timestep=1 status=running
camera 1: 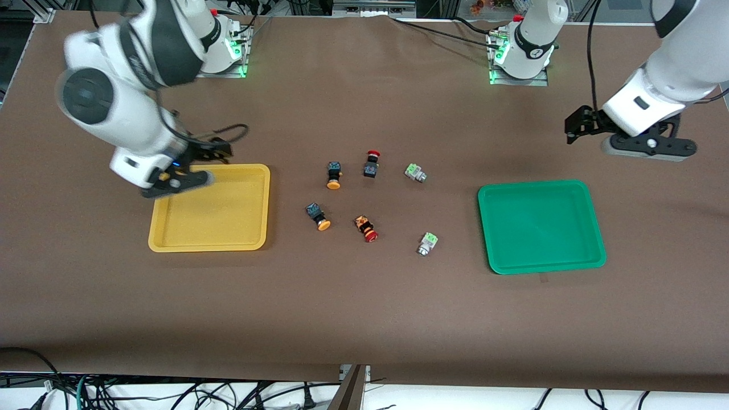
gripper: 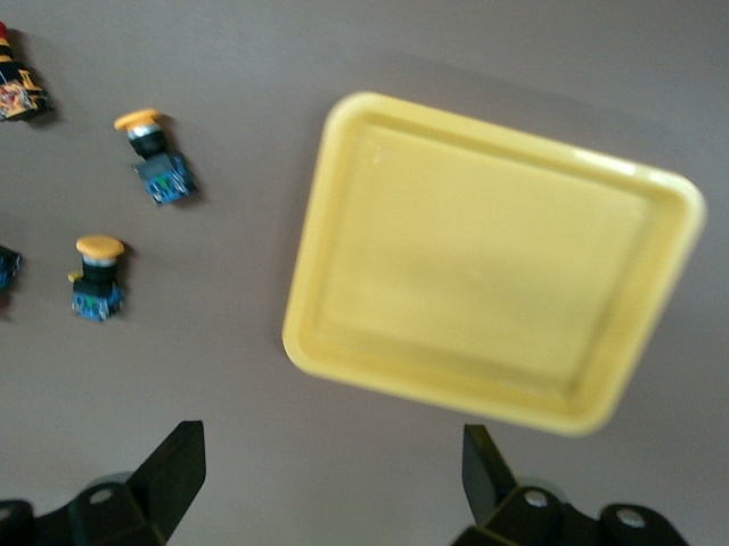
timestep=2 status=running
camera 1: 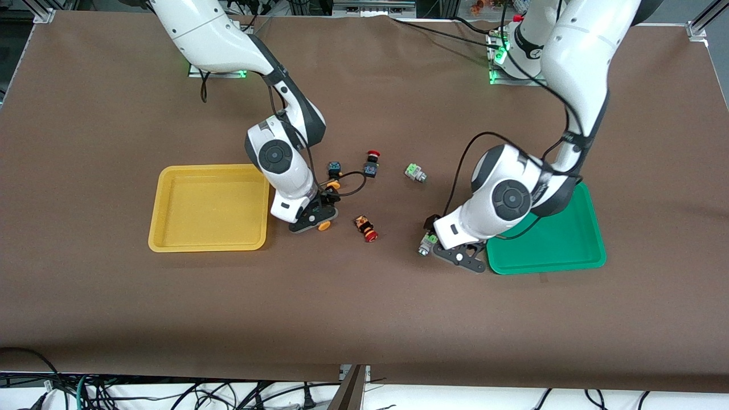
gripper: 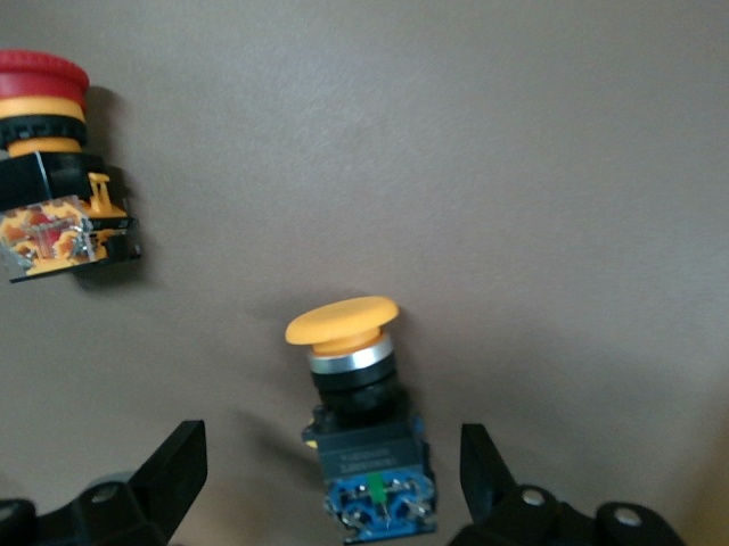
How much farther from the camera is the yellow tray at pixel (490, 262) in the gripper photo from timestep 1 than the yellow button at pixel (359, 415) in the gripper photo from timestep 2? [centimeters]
27.9 cm
